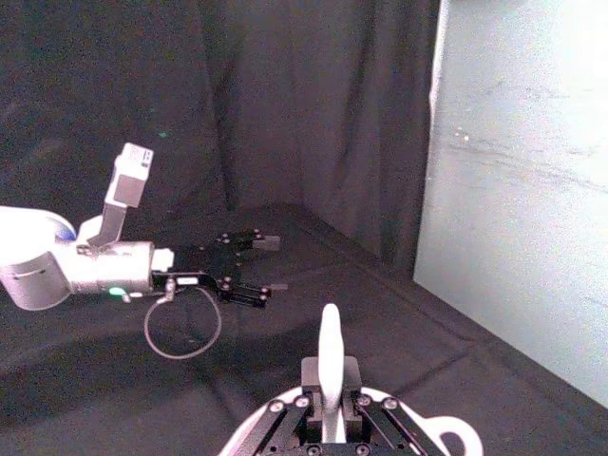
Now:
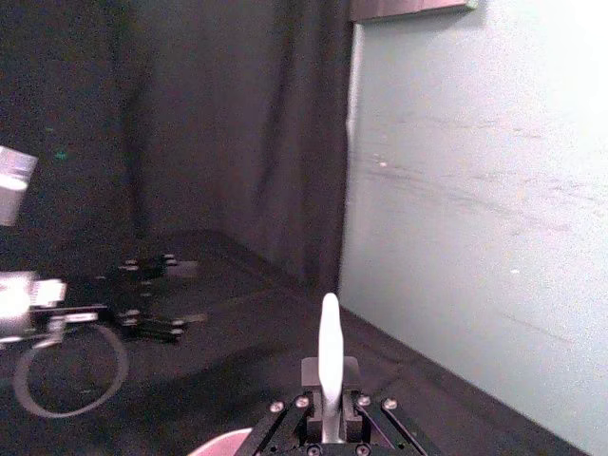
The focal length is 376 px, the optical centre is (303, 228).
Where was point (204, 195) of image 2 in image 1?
[286, 171]
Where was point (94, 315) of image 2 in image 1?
[197, 280]
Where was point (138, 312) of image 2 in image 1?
[231, 279]
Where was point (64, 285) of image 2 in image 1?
[174, 253]
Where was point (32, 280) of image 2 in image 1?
[152, 249]
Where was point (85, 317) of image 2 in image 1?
[190, 281]
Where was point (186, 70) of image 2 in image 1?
[270, 53]
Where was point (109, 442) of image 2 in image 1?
[211, 382]
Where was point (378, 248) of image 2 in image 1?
[457, 224]
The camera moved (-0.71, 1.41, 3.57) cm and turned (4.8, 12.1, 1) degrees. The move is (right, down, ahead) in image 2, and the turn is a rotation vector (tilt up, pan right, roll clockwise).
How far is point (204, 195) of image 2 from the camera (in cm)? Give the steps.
Same point in image 1: (286, 171)
Lens distortion: small
With the camera's turn undone = (286, 171) rotated by (-4.8, -12.1, -1) degrees = (204, 203)
Disparity in y = 203 − 195 = 8 px, too small to triangulate
Depth by eye ≈ 82.6 cm
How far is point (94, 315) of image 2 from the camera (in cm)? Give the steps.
Same point in image 1: (197, 280)
Lens distortion: small
With the camera's turn undone = (197, 280) rotated by (-4.8, -12.1, -1) degrees = (103, 322)
Disparity in x = 103 − 94 = 9 px, too small to triangulate
Depth by eye ≈ 34.7 cm
